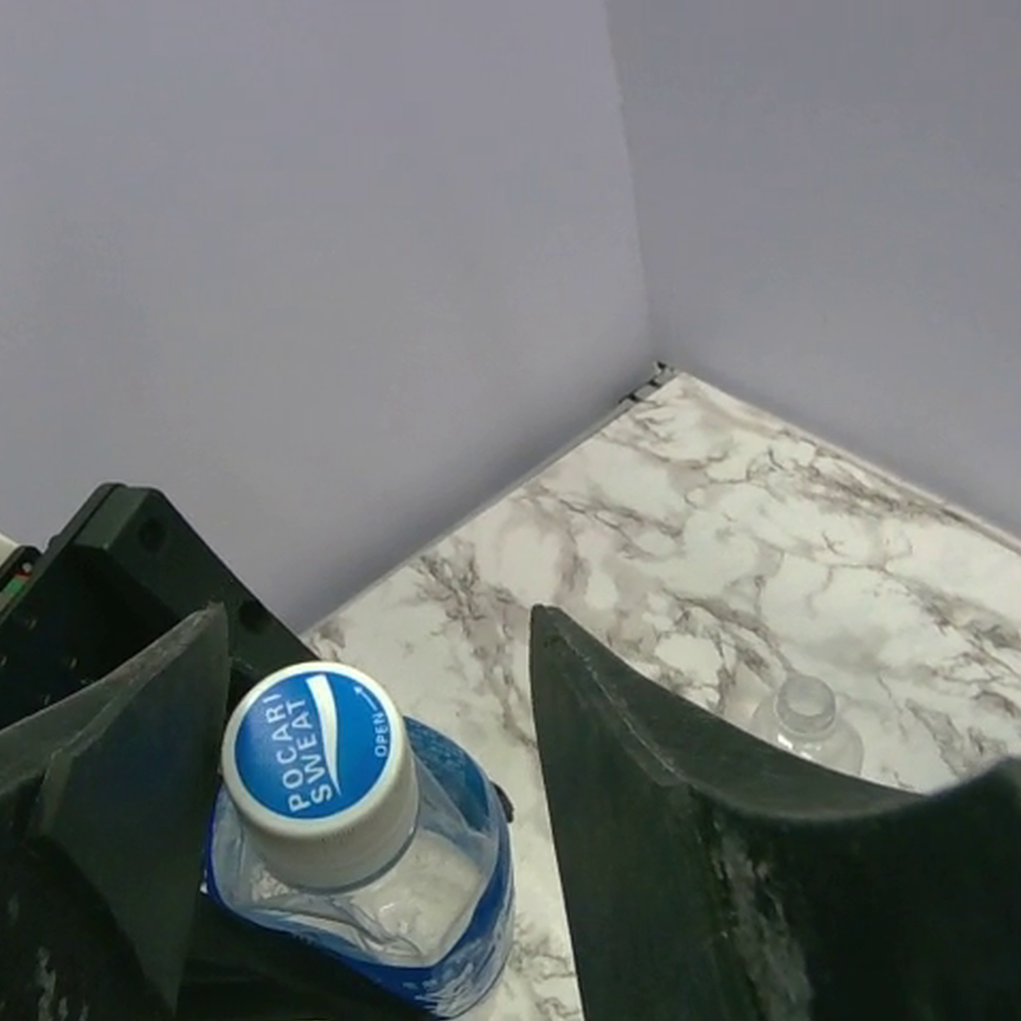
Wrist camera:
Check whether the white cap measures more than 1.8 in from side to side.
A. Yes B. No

B

